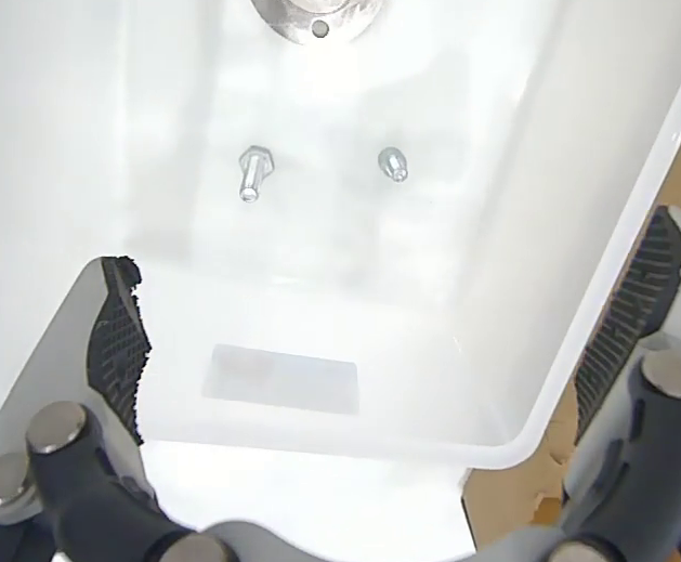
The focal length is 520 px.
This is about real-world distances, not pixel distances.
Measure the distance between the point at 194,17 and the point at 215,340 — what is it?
0.437 feet

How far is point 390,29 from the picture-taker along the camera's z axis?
0.687 ft

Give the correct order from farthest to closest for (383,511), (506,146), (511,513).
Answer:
(383,511) > (511,513) > (506,146)

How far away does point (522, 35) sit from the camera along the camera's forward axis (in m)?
0.211

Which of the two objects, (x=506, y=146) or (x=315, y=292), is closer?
(x=506, y=146)

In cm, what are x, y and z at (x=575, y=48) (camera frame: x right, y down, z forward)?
(10.3, -10.3, 21.4)

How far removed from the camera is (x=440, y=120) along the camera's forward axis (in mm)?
230

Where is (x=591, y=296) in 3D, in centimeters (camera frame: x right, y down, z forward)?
(8.6, 0.6, 17.5)

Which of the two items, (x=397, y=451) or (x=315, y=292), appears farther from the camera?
(x=315, y=292)

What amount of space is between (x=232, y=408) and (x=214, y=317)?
57 millimetres

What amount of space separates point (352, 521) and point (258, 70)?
0.976 feet

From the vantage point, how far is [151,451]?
0.328 m

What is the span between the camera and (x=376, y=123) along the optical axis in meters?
0.230

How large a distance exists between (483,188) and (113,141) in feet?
0.551

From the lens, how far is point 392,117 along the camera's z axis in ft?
0.750

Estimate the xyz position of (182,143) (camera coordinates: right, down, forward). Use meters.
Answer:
(-0.071, -0.060, 0.232)

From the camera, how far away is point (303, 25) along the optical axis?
20.4cm

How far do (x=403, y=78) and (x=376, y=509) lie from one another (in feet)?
0.926

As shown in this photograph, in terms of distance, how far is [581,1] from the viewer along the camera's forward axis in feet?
0.669

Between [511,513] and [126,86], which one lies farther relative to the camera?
[511,513]

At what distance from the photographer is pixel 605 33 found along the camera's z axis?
21.1cm

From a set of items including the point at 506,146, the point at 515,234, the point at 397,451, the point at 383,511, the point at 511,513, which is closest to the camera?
the point at 397,451

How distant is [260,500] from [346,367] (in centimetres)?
16.2
